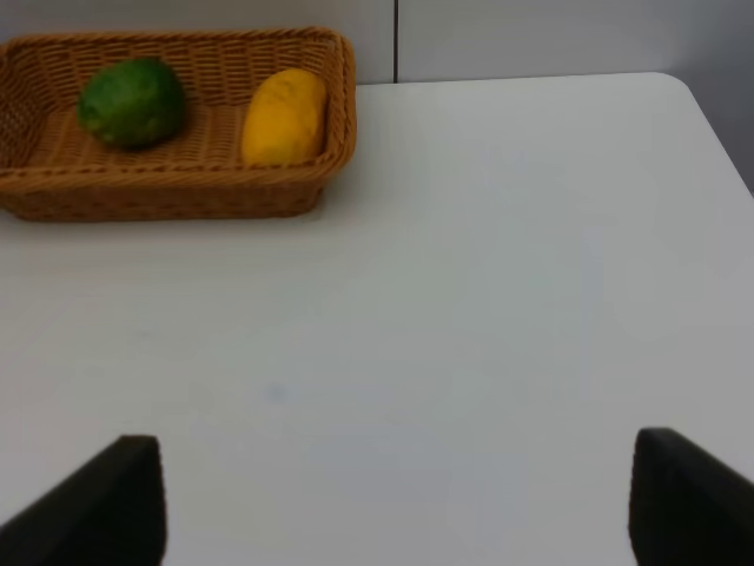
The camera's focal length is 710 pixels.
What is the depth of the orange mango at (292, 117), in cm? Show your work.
Actual span ≈ 6.0 cm
Endpoints: (245, 117), (326, 117)
Span in the image = 326 − 245 = 81 px
Distance = focal length × actual span ÷ span in the image = 710 × 6.0 ÷ 81 = 52.6 cm
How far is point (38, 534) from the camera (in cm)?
8.6
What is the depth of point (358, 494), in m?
0.382
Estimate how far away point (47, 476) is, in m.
0.394
